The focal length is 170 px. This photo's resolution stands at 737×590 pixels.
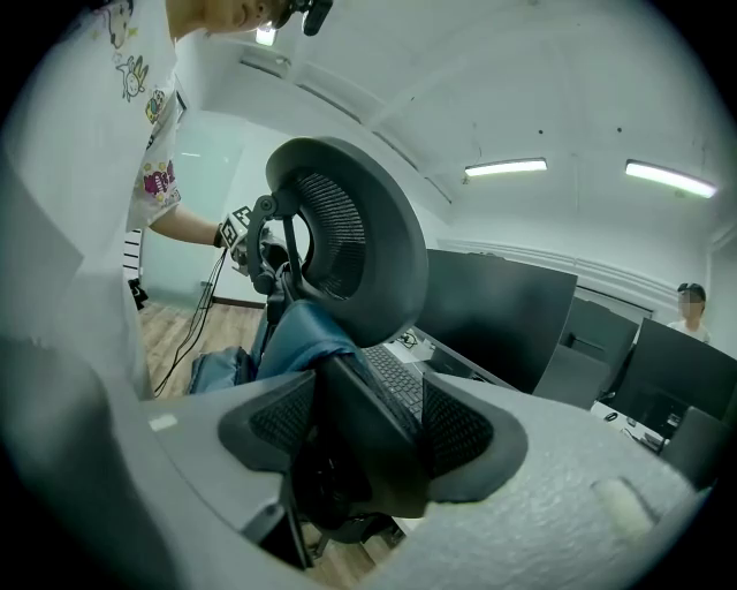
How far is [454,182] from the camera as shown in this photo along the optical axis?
3.00m

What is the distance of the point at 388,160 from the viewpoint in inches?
103.97

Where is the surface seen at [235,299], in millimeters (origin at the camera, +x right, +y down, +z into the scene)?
(-1786, 93, 2002)

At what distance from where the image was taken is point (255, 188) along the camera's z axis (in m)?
1.77

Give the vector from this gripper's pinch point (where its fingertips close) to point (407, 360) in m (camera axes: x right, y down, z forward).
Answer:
(0.148, 0.196, 0.497)

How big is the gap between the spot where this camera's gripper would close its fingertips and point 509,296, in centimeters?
45.1

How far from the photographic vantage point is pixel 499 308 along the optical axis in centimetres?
38.6

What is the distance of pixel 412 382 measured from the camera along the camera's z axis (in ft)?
1.52

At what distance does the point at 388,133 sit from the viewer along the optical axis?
2.38 meters

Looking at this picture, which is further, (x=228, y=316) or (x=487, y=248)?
(x=487, y=248)

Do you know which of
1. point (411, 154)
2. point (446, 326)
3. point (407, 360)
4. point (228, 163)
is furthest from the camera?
point (411, 154)

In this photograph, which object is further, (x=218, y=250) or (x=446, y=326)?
(x=218, y=250)

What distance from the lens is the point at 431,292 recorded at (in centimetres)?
59.3

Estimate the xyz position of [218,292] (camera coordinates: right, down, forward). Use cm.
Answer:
(-196.8, 0.0, 186.1)

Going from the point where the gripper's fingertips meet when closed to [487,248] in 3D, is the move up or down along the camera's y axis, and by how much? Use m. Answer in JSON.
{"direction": "up", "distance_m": 0.841}

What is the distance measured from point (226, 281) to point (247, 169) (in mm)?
1458

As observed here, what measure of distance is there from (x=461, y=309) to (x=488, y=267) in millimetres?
144

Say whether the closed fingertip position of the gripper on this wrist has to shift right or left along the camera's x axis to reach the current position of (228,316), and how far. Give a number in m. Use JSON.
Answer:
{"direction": "left", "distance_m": 1.635}

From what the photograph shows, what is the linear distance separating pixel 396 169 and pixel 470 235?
1.90 meters

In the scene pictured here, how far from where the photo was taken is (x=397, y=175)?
2790 mm

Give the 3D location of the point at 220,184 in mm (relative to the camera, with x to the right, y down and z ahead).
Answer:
(-1791, -1298, 1521)

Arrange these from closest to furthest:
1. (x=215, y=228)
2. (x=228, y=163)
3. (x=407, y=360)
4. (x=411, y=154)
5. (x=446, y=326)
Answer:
1. (x=215, y=228)
2. (x=446, y=326)
3. (x=407, y=360)
4. (x=228, y=163)
5. (x=411, y=154)

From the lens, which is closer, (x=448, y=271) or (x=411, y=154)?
(x=448, y=271)

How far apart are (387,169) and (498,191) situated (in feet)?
6.95

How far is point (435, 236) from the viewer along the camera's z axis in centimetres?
351.0

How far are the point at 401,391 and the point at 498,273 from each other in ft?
1.34

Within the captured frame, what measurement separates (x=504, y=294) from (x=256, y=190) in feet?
8.53
